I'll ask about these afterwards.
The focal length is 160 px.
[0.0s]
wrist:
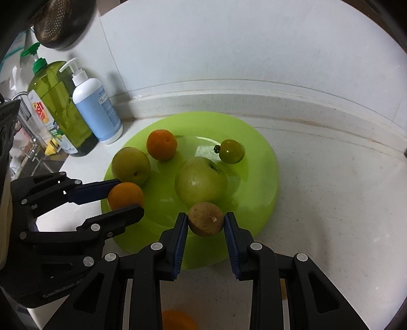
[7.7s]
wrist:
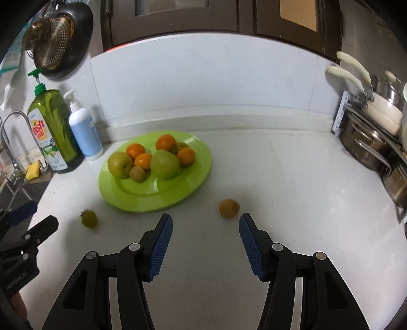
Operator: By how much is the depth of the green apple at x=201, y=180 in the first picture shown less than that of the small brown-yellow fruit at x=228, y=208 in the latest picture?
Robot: 70 millimeters
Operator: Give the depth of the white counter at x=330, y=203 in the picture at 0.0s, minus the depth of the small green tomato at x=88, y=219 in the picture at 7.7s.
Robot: -44 millimeters
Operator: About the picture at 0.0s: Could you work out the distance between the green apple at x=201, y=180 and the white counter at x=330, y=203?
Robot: Around 159 millimeters
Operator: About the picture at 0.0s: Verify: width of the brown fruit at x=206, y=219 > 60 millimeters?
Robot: Nope
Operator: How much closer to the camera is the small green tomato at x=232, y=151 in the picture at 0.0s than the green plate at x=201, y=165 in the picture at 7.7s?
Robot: 97 millimeters
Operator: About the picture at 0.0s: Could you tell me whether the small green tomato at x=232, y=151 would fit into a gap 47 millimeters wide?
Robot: Yep
